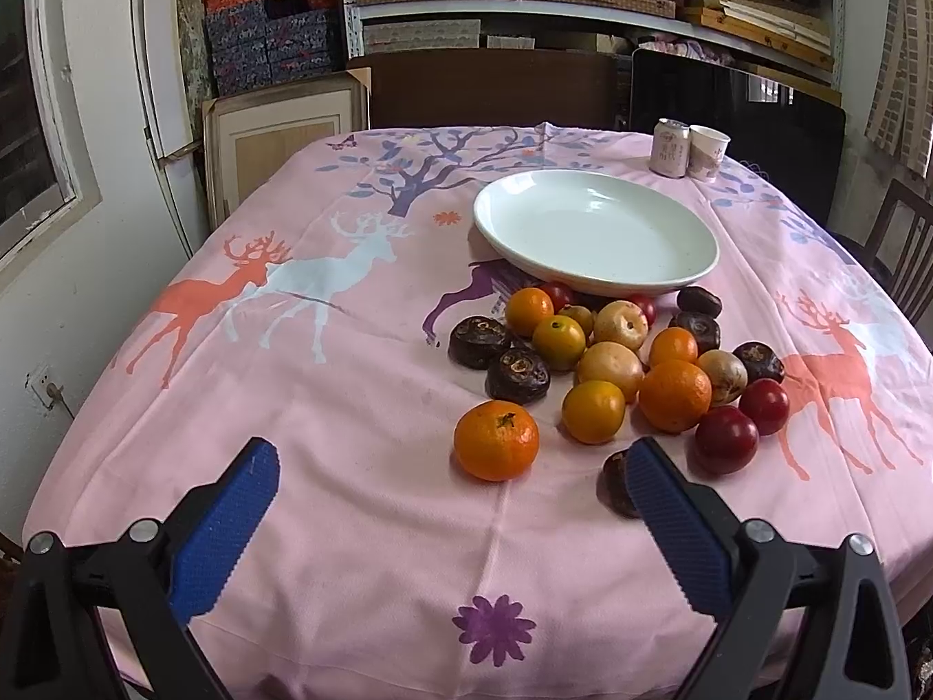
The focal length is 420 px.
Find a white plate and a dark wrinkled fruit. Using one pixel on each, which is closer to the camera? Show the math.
White plate: pixel (608, 236), depth ~ 42.6 cm
Dark wrinkled fruit: pixel (478, 338), depth ~ 28.7 cm
Depths: 28.7 < 42.6
Closer to the camera: dark wrinkled fruit
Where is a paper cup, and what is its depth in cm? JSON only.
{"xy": [707, 142], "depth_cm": 54.4}
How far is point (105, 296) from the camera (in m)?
0.985
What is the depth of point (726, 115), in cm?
107.1
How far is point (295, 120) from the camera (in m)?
1.255
